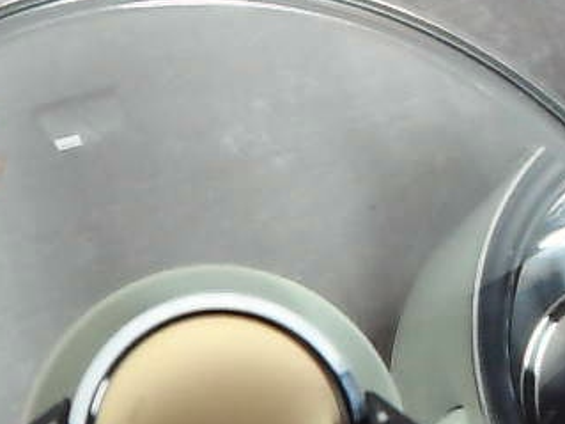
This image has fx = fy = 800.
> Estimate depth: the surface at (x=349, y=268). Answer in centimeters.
Approximately 44.6 centimeters.
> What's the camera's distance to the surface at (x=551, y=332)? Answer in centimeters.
Looks like 32.6 centimeters.
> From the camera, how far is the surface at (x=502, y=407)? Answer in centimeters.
30.6 centimeters from the camera.
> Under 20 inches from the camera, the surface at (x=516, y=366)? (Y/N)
Y.
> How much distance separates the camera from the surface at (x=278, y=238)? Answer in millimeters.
Around 454 millimeters.
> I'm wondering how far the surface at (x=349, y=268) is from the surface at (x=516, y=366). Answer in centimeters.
They're about 14.3 centimeters apart.
